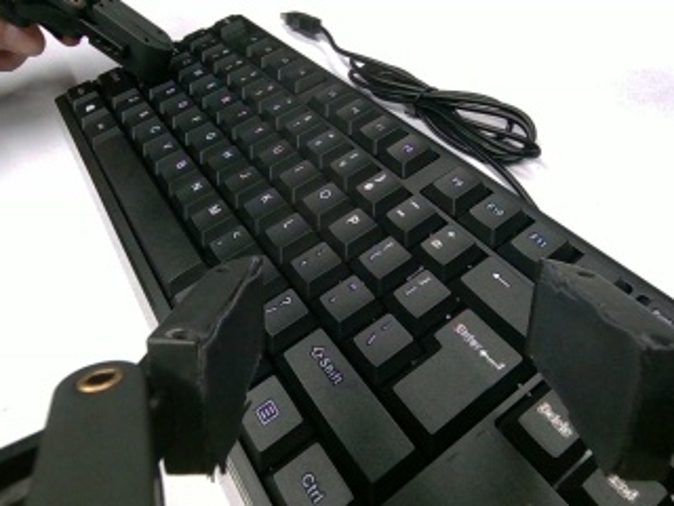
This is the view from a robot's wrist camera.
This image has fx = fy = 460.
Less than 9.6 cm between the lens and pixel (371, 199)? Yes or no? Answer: No.
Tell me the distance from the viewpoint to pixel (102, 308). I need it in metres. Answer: ~0.186 m.
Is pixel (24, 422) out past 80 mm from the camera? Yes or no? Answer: Yes.
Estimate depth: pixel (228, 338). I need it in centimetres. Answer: ~7.7 cm.
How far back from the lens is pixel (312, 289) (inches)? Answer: ~6.0 in.
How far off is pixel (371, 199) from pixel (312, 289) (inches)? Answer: ~1.7 in.
